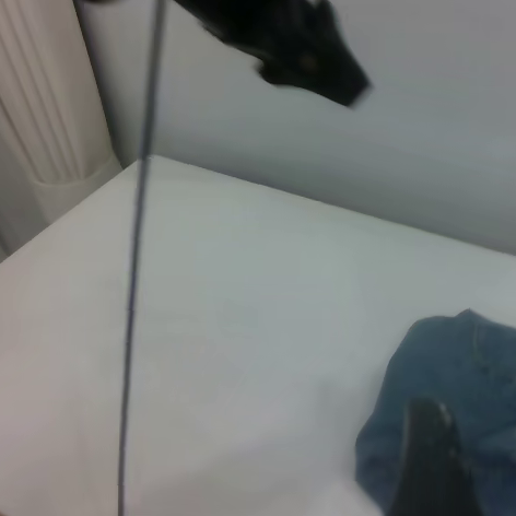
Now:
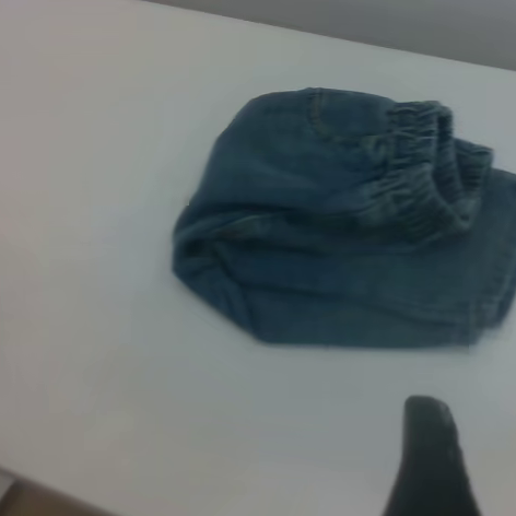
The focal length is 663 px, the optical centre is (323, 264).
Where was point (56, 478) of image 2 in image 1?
out of view
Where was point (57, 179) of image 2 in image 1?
[265, 381]
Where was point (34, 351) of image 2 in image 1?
out of view
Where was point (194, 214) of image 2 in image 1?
[372, 433]
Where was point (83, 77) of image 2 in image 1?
[285, 283]
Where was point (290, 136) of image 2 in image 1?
[453, 365]
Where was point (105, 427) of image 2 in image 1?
out of view
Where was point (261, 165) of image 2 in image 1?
[428, 392]
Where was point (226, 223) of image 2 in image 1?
[399, 446]
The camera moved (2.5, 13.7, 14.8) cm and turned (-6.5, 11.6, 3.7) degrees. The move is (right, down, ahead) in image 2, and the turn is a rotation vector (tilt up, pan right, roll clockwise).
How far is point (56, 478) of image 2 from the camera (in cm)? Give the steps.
In image 1: out of view, so can't triangulate
Depth by eye ≈ 42.9 cm
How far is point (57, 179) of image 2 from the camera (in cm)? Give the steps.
In image 1: (265, 381)
Lens distortion: small
Corrected for the turn = (265, 381) rotated by (6.5, -11.6, -3.7) degrees = (133, 315)
Parallax in y = 315 − 179 = 136 px
Pixels from centre = 315 − 264 = 51 px
Depth = (focal length × move down − pixels from centre × move ahead) ÷ parallax = (663 × 13.7 − 51 × 14.8) ÷ 136 = (9083.1 − 754.8) ÷ 136 = 8328.3 ÷ 136 = 61.2 cm
